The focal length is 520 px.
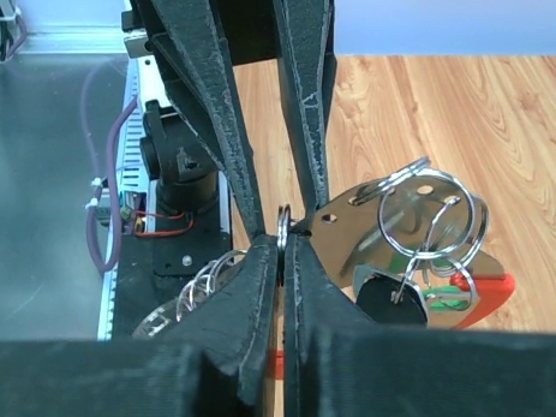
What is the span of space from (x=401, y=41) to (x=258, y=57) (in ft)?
2.217

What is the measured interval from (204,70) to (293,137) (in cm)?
3.2

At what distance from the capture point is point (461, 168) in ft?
2.118

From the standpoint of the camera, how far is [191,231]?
555mm

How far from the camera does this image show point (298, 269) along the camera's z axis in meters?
0.113

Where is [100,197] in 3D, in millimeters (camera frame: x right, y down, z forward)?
(-198, -12, 576)

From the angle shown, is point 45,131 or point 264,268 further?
point 45,131

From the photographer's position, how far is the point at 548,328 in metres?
0.532

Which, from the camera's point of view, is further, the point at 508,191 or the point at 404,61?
the point at 404,61

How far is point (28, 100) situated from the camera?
0.656 m

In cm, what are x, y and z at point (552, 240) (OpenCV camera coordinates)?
(31.9, 3.7, 59.4)

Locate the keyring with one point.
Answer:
(425, 218)

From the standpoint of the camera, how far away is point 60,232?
550 millimetres

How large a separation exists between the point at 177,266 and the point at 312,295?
449 millimetres

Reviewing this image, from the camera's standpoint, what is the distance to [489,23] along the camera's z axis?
79.1cm

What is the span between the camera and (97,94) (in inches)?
26.42

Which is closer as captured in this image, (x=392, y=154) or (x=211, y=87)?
(x=211, y=87)

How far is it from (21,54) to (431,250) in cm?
72.4
